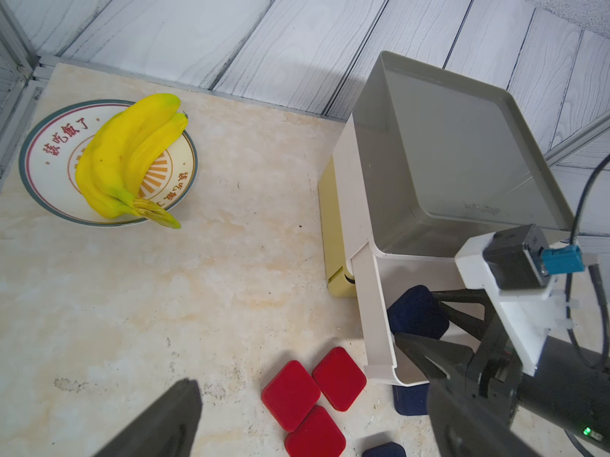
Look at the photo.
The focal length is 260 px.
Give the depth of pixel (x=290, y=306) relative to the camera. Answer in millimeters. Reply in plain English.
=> The depth is 355 mm.
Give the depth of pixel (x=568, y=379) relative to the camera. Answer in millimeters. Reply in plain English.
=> The depth is 159 mm.
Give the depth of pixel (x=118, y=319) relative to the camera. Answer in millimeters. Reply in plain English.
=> The depth is 292 mm.
